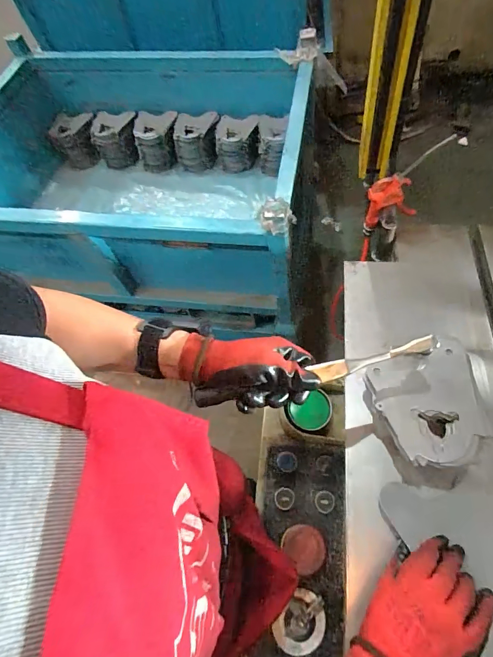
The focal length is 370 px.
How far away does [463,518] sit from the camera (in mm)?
435

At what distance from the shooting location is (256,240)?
29.93 inches

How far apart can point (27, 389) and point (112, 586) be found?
0.351 ft

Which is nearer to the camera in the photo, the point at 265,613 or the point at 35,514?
the point at 35,514

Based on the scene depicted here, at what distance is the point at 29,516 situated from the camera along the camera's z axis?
0.602ft

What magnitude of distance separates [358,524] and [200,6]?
1.557m

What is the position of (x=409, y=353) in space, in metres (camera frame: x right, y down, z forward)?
(0.183, 0.027, 0.394)

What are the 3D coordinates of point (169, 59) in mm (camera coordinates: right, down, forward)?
(-219, -796, 1089)

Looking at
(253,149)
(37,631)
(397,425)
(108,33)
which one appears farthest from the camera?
(108,33)

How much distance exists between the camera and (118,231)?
823 mm

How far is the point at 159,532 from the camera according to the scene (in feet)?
0.731

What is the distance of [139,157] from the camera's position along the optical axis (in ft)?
4.038

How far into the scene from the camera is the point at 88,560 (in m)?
0.187

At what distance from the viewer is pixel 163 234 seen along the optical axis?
79.6cm

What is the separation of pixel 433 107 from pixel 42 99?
2.021 metres

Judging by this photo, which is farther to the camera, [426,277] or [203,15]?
[203,15]

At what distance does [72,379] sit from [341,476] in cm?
44.4

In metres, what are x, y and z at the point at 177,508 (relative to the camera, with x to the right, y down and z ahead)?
(-0.041, 0.113, 0.243)

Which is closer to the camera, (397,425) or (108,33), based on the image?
(397,425)

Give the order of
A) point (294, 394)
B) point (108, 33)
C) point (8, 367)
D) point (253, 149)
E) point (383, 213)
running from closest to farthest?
1. point (8, 367)
2. point (294, 394)
3. point (383, 213)
4. point (253, 149)
5. point (108, 33)

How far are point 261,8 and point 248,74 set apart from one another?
1.026 ft

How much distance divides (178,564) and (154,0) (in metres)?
1.607

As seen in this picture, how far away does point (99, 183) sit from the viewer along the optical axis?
125.8 cm
